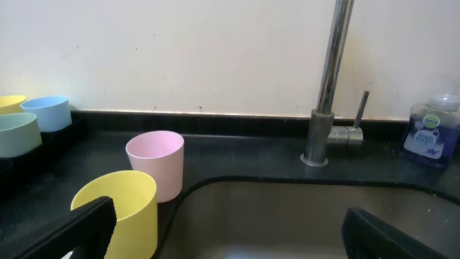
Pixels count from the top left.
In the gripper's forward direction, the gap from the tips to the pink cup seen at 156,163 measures 165 mm.
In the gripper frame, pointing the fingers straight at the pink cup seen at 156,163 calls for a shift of 93 mm left and 95 mm down.
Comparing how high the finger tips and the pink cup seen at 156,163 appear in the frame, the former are lower.
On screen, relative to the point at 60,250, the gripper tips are higher.
